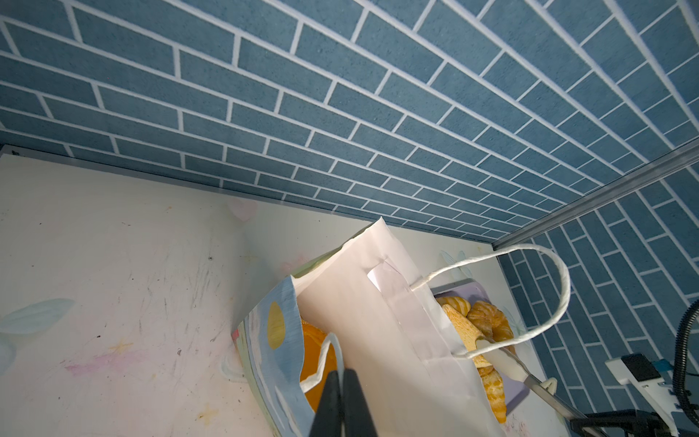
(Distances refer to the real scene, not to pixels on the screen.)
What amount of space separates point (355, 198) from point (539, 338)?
0.713 meters

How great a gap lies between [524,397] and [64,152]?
3.406ft

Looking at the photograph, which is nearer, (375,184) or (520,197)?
(375,184)

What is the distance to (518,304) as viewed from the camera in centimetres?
81.1

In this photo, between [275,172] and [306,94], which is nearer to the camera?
[306,94]

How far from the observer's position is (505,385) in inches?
23.29

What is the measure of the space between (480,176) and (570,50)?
0.239m

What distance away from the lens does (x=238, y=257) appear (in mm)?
429

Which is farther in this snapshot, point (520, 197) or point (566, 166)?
point (520, 197)

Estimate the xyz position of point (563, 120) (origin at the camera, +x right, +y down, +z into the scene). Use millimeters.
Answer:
(397, -197, 436)

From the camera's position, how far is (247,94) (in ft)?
1.121

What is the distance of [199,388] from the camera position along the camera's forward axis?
1.081ft

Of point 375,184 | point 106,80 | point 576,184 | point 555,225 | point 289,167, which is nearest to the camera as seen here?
point 106,80

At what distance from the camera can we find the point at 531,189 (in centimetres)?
61.7

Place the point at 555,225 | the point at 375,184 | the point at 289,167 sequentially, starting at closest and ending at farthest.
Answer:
the point at 289,167 < the point at 375,184 < the point at 555,225

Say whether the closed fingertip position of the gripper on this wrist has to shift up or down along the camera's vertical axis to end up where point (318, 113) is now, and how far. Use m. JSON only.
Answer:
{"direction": "up", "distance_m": 0.230}

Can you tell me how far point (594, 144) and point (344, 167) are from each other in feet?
1.678

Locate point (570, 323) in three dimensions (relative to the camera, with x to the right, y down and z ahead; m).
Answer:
(0.652, 0.221, 0.692)

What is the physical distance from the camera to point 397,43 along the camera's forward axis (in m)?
0.304

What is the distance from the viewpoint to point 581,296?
677 millimetres

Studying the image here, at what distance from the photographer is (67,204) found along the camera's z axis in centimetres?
35.7

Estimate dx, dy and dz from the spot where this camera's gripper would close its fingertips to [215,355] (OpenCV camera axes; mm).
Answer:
(-179, 105, 259)

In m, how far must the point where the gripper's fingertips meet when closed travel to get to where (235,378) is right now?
0.327

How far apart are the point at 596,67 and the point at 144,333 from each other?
72.7cm

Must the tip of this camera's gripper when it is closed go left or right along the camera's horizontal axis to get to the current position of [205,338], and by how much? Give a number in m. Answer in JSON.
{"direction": "left", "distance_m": 0.196}

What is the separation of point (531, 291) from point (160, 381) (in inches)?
38.07

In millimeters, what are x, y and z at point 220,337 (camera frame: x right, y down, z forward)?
(-178, 137, 366)
